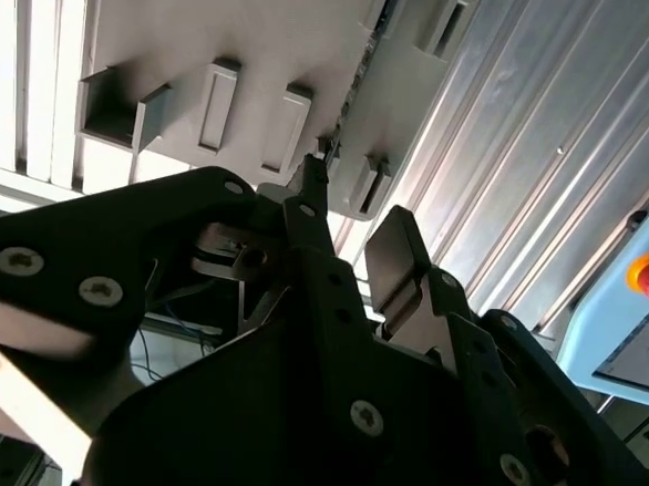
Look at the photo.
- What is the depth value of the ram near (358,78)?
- 268 millimetres
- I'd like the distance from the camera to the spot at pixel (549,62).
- 270 millimetres
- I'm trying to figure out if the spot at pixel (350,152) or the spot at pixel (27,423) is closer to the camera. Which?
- the spot at pixel (27,423)
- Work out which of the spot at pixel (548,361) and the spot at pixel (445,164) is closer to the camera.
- the spot at pixel (548,361)
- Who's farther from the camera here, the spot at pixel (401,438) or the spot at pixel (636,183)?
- the spot at pixel (636,183)
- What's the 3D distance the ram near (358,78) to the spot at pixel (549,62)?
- 120 millimetres
